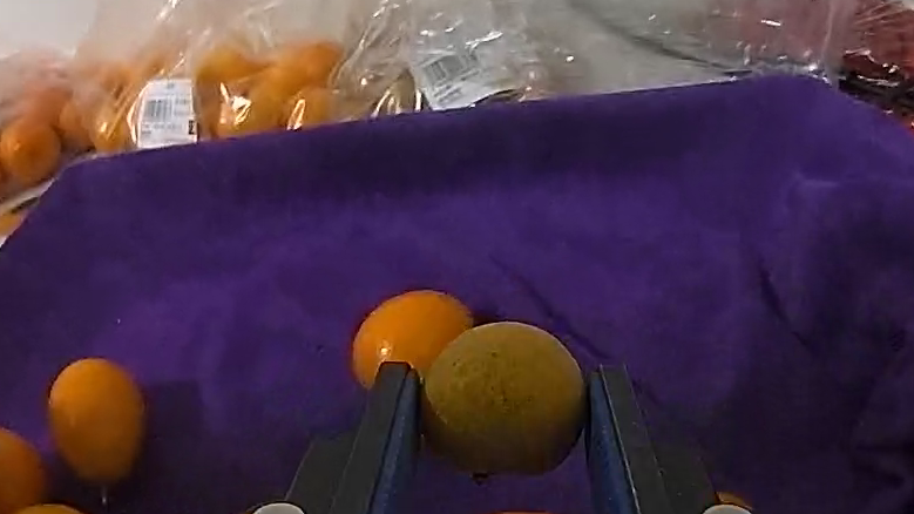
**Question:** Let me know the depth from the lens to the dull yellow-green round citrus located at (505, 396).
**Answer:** Roughly 10.8 centimeters.

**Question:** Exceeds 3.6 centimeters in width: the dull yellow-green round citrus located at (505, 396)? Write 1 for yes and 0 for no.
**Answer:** 0

